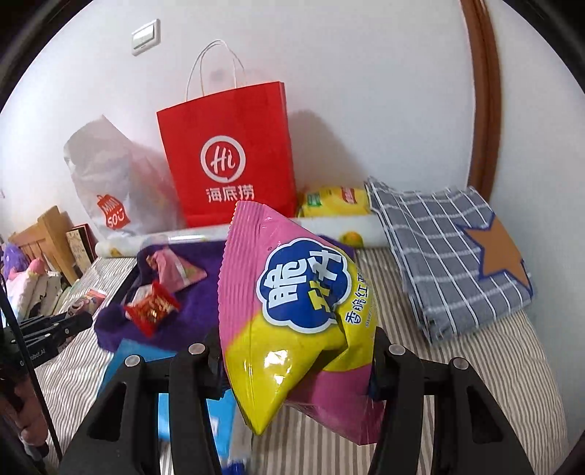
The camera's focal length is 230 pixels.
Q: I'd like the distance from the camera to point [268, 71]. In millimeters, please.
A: Its depth is about 349mm.
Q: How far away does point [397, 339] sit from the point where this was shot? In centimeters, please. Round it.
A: Close to 23cm.
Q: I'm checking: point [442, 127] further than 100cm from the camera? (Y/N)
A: N
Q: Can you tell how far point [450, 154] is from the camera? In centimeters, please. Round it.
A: It's roughly 42cm from the lens.
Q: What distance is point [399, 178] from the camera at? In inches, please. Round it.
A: Looks like 19in.
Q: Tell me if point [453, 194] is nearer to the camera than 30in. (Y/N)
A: Y
